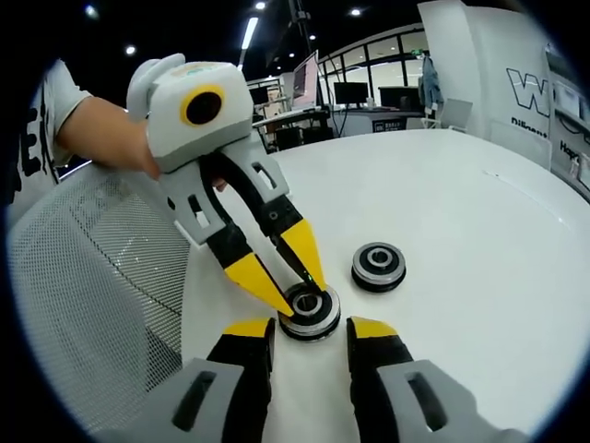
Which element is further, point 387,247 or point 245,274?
point 387,247

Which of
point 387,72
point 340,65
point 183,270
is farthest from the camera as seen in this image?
point 340,65

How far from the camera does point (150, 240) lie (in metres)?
0.181

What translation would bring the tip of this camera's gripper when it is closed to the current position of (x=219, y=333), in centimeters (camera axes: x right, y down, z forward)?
(-6.9, 2.2, 0.1)

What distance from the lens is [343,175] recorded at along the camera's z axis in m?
0.336

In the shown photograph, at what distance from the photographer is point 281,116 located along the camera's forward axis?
2.055 feet

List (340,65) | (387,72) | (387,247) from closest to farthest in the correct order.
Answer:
(387,247) < (387,72) < (340,65)

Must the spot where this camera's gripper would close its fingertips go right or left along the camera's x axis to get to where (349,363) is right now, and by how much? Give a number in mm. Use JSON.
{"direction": "right", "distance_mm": 22}

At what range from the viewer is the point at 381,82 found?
8.980 ft

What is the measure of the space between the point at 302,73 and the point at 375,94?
3312 mm

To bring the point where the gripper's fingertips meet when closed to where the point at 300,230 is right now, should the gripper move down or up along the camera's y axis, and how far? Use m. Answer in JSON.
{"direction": "up", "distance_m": 0.060}

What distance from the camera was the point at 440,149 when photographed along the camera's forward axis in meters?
0.438

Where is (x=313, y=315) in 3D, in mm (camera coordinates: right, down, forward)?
(6, 55, 112)

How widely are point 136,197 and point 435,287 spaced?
34.4cm

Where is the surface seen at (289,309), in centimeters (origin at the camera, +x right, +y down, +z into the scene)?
(-0.8, 5.0, 11.1)

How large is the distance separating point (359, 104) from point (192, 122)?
2646 mm

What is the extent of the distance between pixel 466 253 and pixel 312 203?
8.06 inches

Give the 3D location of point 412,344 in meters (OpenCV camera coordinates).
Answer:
(0.071, 0.077, 0.096)

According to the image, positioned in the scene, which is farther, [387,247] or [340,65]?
[340,65]

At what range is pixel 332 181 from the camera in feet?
1.052

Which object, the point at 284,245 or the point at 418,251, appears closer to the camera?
the point at 284,245

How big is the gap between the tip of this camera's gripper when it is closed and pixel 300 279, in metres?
0.042

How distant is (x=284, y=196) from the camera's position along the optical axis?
0.131 meters

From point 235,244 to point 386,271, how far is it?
0.345ft

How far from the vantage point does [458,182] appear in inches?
10.28

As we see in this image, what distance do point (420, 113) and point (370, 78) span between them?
74.92 inches

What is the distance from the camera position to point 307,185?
32.1 centimetres
